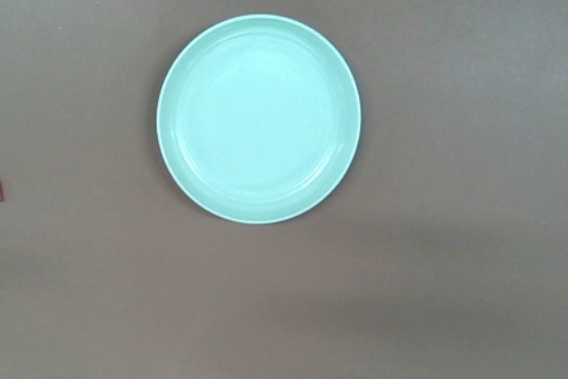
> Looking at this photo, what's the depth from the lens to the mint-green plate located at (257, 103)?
Close to 50.5 centimeters.
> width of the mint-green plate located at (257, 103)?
It's about 19.8 centimeters across.
